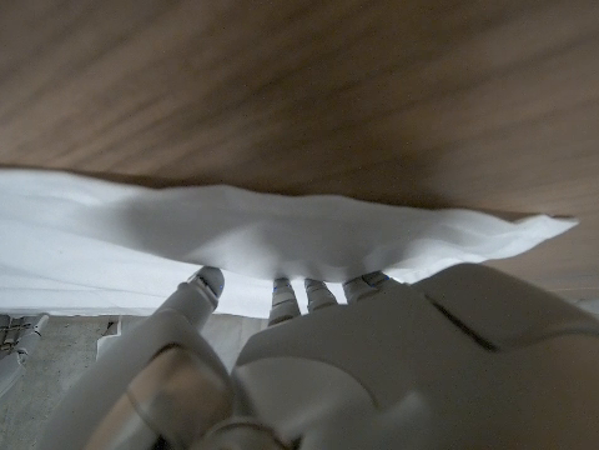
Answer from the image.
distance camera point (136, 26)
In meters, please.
0.040 m.

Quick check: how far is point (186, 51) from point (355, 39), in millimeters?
27 mm.

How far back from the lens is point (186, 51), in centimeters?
4.4 cm.

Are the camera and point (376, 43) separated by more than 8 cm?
No.

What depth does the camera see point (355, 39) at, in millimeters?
45 mm.

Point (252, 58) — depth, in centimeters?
4.6 cm.

